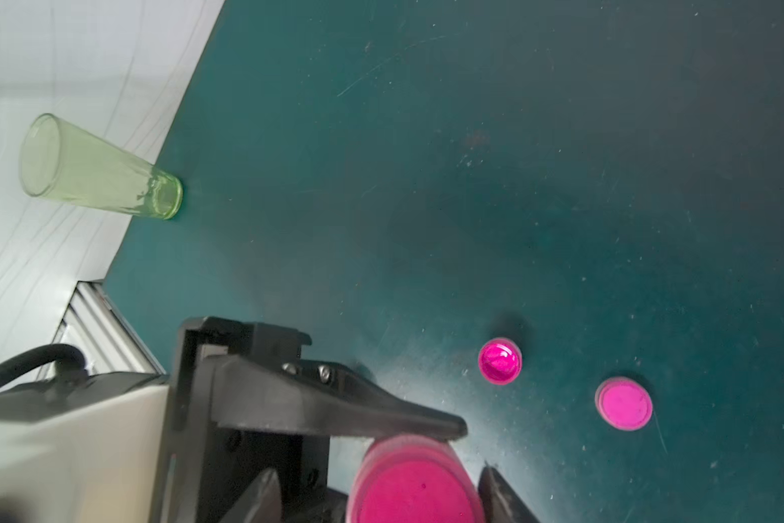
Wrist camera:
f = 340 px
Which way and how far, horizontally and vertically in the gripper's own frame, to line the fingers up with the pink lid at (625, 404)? 18.5 cm to the right; 9.0 cm down
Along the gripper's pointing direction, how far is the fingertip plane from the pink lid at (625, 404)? Around 12.9 cm
